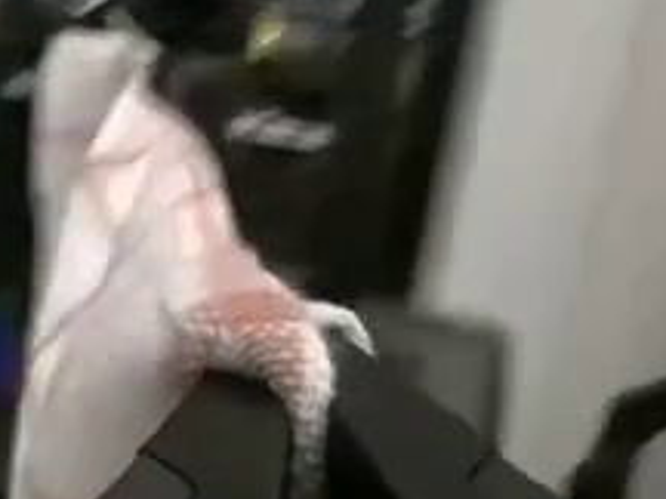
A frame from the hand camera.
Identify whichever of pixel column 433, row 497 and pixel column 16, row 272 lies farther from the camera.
Pixel column 16, row 272.
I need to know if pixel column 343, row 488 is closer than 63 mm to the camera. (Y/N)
N.
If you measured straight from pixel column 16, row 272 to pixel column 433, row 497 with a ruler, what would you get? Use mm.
About 653 mm.
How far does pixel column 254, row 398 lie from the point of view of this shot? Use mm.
About 87 mm.
